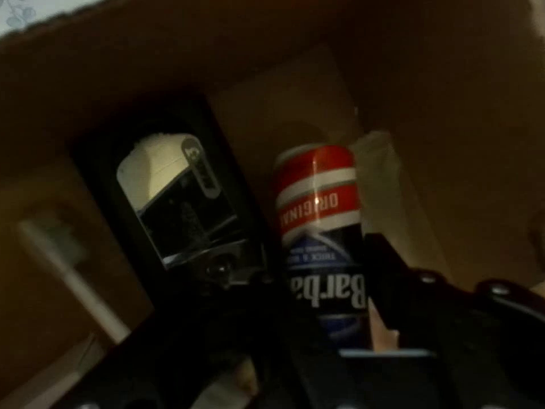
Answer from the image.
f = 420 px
> The spot at pixel (193, 160) — depth in centimetres? Leave out the unit.
16.1
> Need depth of the can at (317, 193) from the camera. Use centimetres. Leave out the unit.
15.1
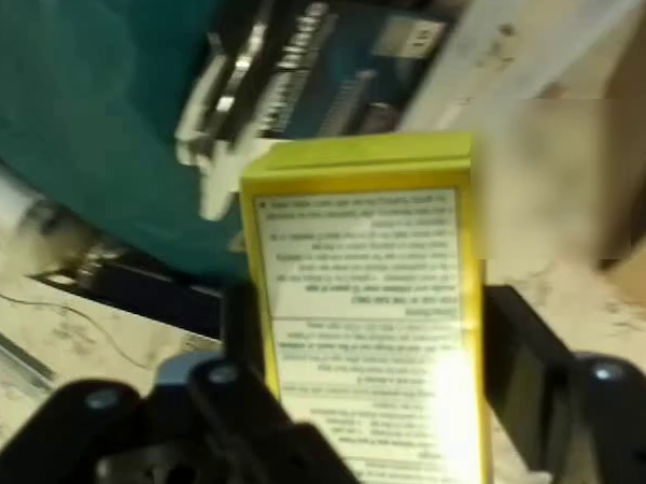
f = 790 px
> The dark box at (313, 68) — depth in centimetres? Leave out the unit.
31.6
> Need depth of the spot at pixel (359, 105) from the camera. Use centimetres. Leave out the unit.
35.1
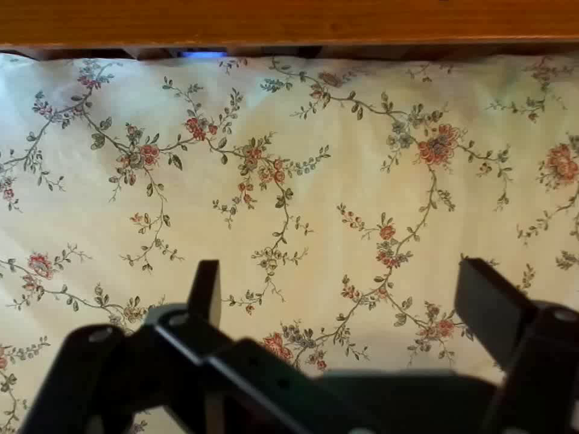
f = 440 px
> The wooden footboard at (256, 23) — depth in centimetres? Leave out the unit.
36.0
> Need depth of the flowered bedspread at (327, 198) from the camera. Use centimetres. Leave out the unit.
43.3
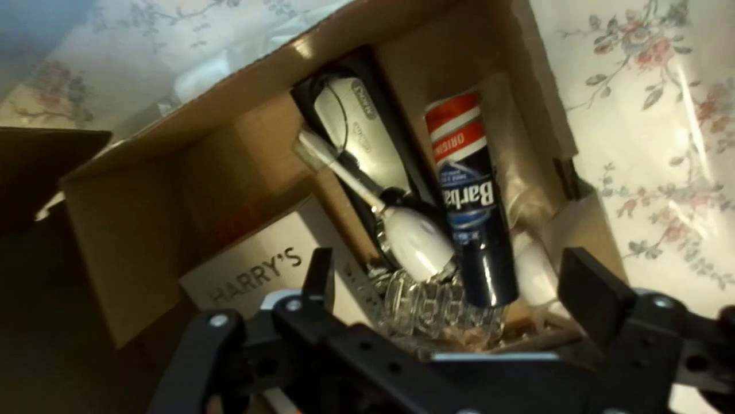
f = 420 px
> The striped can at (474, 206) — depth in centimetres? Leave out the unit.
24.2
> Need depth of the brown box at (130, 259) from the camera. Use centimetres. Leave out the unit.
26.3
